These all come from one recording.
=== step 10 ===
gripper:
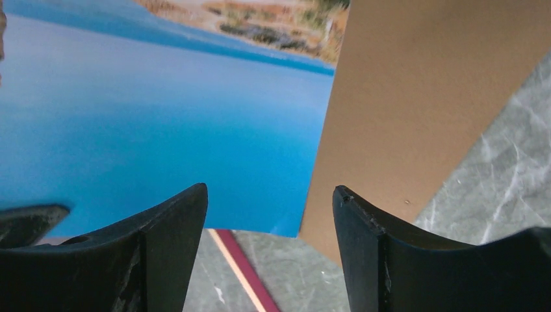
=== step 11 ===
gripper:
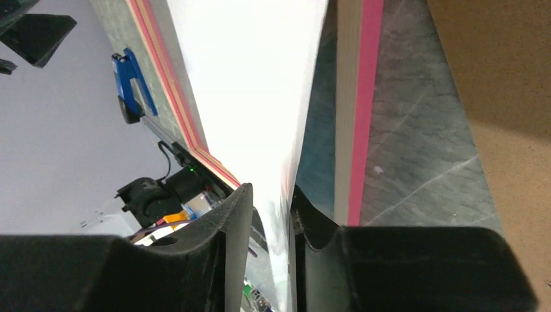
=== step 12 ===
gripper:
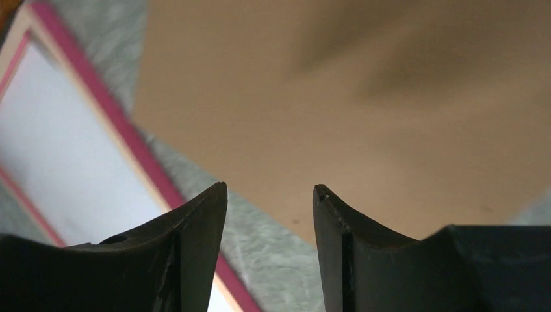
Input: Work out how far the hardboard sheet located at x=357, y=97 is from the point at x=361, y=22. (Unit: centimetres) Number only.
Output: 4.7
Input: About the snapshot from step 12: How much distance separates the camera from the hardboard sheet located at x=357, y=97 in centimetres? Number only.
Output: 19.1
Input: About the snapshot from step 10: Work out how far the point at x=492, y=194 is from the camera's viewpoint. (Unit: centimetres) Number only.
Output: 23.8
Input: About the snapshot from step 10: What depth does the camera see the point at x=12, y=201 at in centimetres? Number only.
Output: 24.4
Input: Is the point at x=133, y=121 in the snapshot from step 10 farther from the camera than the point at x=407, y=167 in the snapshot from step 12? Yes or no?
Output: yes
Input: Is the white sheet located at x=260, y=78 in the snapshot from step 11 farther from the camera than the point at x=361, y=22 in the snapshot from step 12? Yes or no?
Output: yes
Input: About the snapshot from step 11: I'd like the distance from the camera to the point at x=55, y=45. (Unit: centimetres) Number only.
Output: 35.7
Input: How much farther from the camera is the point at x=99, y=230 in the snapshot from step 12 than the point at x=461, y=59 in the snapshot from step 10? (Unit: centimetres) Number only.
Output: 20.6
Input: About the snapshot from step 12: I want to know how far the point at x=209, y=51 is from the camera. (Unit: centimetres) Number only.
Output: 22.1
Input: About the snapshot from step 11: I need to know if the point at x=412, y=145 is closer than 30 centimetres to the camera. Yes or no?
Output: yes
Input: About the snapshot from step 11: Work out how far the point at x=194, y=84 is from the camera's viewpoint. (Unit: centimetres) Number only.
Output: 36.7
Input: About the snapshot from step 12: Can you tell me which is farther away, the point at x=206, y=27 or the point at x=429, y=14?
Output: point at x=206, y=27
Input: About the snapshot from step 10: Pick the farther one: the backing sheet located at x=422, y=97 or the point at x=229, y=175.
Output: point at x=229, y=175
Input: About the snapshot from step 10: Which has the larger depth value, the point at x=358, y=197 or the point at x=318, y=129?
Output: point at x=318, y=129
